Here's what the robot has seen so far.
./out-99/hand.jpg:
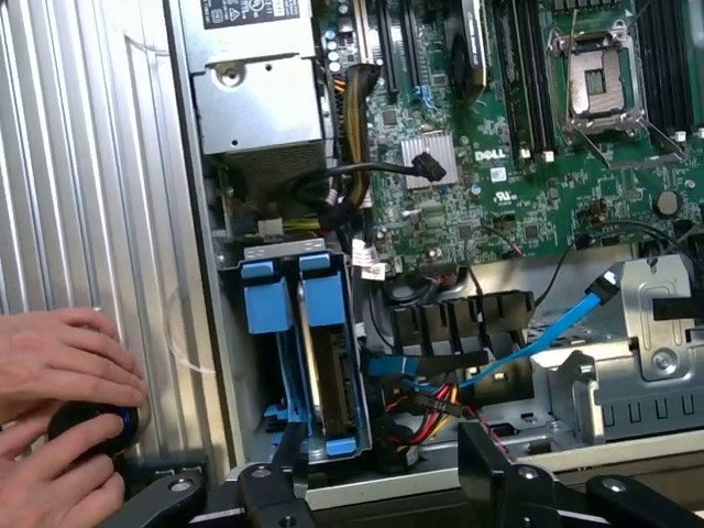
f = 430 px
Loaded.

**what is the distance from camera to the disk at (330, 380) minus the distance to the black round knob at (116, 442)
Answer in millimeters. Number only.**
-118

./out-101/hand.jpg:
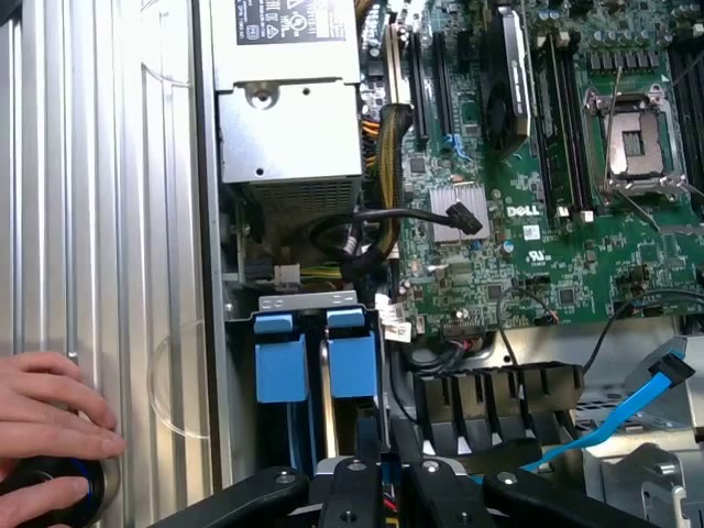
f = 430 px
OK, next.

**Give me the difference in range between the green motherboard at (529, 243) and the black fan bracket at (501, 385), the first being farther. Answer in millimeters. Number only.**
88

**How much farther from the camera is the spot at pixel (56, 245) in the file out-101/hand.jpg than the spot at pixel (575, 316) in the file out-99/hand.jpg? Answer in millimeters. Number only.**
95

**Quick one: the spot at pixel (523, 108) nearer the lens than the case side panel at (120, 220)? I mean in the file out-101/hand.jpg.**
Yes.

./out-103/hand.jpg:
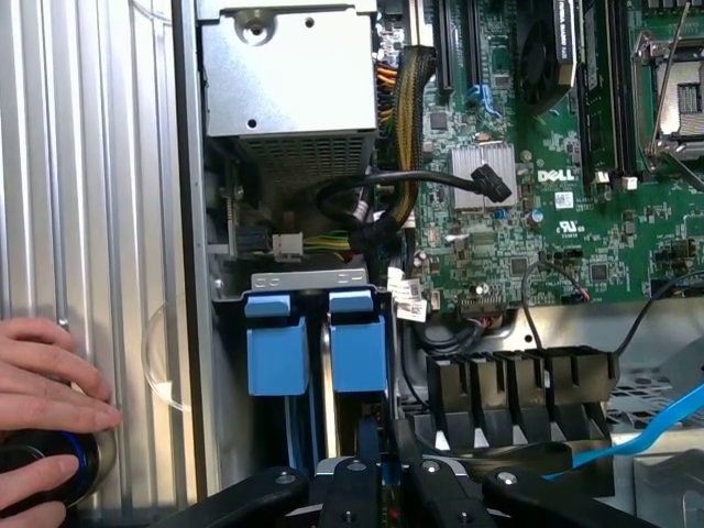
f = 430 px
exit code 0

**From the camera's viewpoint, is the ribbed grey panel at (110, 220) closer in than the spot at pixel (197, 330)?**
No.

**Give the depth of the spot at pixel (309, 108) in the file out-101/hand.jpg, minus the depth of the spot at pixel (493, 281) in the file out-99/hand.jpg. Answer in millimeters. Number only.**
-196

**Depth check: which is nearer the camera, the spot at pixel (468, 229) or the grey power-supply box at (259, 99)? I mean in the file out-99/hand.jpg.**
grey power-supply box at (259, 99)

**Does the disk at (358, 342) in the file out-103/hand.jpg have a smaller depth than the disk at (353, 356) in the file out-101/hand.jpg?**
Yes.

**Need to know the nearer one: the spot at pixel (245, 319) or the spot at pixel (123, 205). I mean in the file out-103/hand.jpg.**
spot at pixel (245, 319)

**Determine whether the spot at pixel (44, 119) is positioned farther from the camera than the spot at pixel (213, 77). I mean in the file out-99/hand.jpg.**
Yes.

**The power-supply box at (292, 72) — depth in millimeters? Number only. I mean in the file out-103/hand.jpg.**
161

